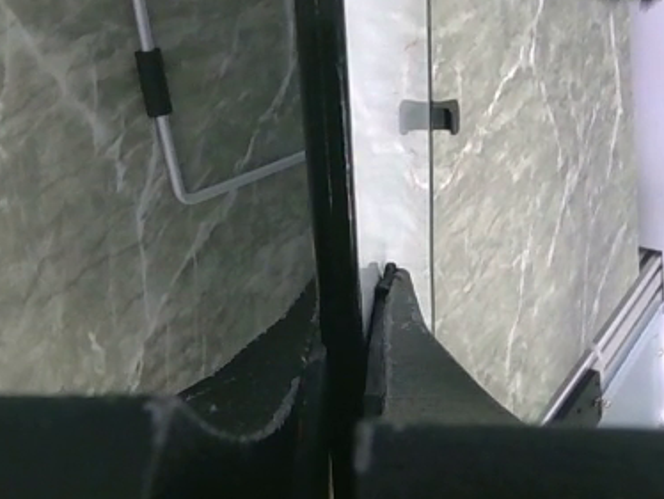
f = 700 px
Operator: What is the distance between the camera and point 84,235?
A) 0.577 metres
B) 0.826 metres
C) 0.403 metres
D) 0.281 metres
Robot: D
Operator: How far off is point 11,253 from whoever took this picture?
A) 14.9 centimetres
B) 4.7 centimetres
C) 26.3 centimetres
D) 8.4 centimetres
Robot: C
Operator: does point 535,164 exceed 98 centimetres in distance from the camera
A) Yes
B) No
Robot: B
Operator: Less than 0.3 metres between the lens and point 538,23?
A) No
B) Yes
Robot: A
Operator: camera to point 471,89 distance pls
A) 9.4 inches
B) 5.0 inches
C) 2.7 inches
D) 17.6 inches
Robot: D
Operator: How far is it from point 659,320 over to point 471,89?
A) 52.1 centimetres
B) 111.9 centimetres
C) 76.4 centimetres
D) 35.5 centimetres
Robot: A
